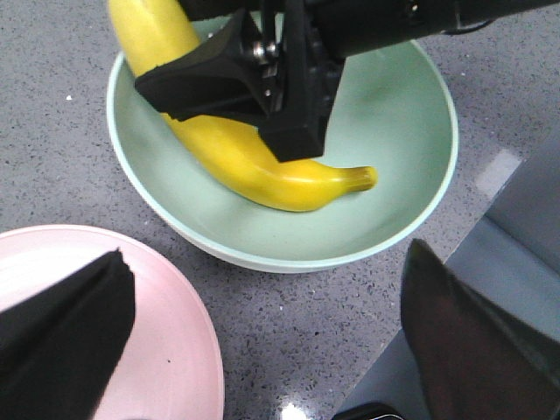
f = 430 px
viewer distance to point (271, 199) - 0.26m
sensor-to-banana at pixel (255, 153) distance - 0.25m
point (167, 329) depth estimate - 0.25m
point (78, 189) camera range - 0.30m
the banana at pixel (255, 153) → point (167, 329) length - 0.12m
